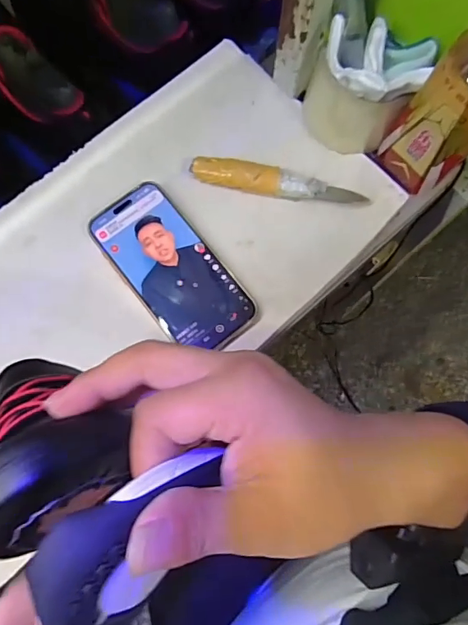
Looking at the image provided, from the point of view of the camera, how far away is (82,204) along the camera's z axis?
44.4 centimetres

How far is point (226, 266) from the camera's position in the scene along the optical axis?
427 millimetres

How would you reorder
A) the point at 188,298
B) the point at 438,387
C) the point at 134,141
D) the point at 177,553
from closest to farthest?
the point at 177,553 → the point at 188,298 → the point at 134,141 → the point at 438,387

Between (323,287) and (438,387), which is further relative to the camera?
(438,387)

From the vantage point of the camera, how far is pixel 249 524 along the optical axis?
0.555ft

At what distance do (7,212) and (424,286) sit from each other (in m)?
1.135

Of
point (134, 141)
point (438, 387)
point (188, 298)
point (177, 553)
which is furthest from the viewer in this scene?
point (438, 387)

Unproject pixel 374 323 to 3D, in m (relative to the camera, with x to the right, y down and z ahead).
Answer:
(0.377, 0.030, 1.244)

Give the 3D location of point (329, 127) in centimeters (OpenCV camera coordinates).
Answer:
(9.2, -17.7, 44.6)

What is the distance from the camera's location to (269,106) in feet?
1.552

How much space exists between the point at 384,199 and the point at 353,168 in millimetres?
45

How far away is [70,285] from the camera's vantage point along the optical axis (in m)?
0.425

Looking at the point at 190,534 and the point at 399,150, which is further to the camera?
the point at 399,150

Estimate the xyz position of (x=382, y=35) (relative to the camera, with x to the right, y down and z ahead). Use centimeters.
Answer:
(12.5, -23.3, 39.3)

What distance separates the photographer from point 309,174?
44.8cm

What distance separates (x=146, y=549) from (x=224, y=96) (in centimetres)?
43.8

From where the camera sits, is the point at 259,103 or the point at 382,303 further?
the point at 382,303

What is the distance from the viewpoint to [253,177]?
16.85 inches

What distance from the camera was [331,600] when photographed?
337mm

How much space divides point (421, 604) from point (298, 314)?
0.236 m

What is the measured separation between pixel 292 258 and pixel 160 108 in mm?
202

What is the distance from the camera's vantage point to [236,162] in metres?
0.435

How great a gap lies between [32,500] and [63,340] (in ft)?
0.833
